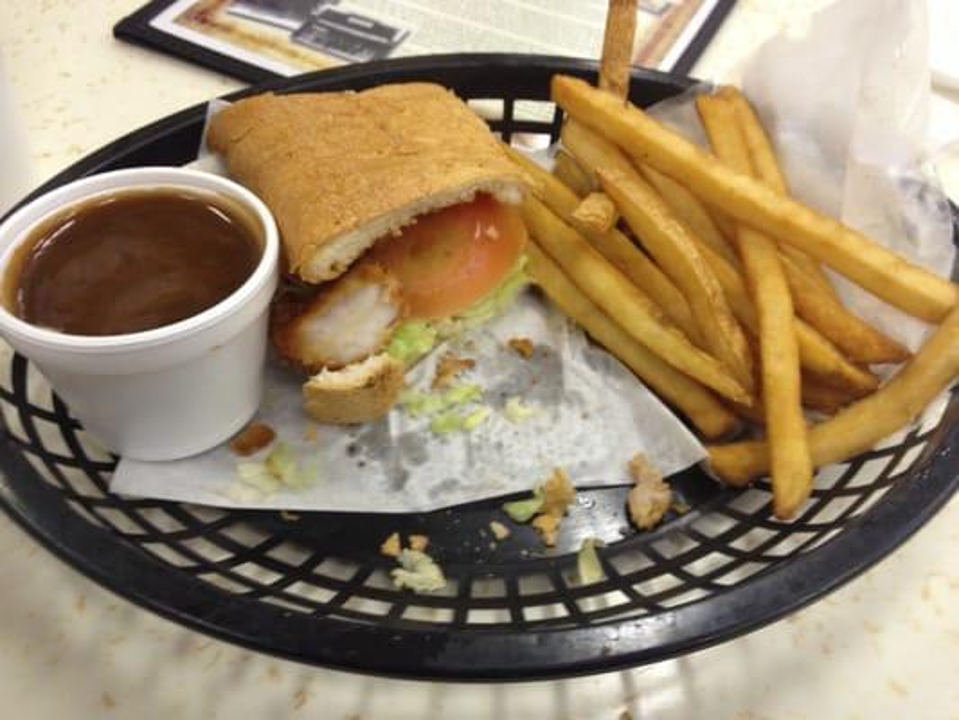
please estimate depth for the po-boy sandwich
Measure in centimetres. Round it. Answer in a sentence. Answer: The image puts the po-boy sandwich at a depth of 36 cm.
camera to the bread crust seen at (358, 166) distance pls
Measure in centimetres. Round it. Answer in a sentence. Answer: The bread crust seen at (358, 166) sits 36 cm from the camera.
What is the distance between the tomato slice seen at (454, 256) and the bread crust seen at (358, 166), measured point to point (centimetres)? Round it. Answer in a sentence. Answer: The segment joining the tomato slice seen at (454, 256) and the bread crust seen at (358, 166) has a length of 5 cm.
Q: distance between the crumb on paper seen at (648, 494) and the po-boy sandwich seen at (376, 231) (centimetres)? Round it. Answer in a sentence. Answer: As the crow flies, the crumb on paper seen at (648, 494) to the po-boy sandwich seen at (376, 231) is 10 cm.
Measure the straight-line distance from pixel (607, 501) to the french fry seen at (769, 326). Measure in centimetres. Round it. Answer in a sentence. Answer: In the real scene, pixel (607, 501) and the french fry seen at (769, 326) are separated by 6 cm, point to point.
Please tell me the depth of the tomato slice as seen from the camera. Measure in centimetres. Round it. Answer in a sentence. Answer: The depth at the tomato slice is 39 cm.
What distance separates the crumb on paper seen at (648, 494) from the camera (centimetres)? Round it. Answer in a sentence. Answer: The z-distance from the camera to the crumb on paper seen at (648, 494) is 35 cm.
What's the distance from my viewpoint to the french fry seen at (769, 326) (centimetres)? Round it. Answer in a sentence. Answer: The depth of the french fry seen at (769, 326) is 34 cm.
